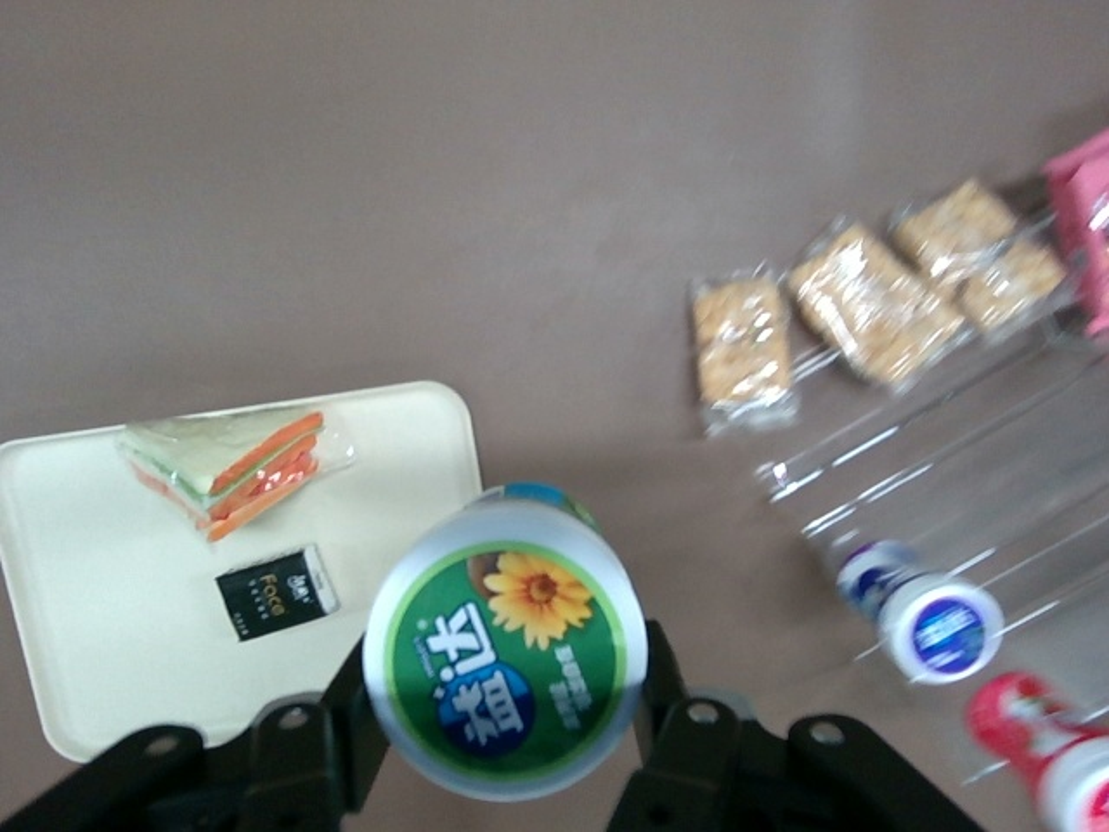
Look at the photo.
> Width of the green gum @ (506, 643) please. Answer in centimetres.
Around 5 cm
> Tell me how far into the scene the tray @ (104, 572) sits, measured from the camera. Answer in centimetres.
Around 52 cm
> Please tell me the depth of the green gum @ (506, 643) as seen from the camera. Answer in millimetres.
Around 128 mm
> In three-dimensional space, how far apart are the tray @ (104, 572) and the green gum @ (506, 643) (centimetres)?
Around 54 cm
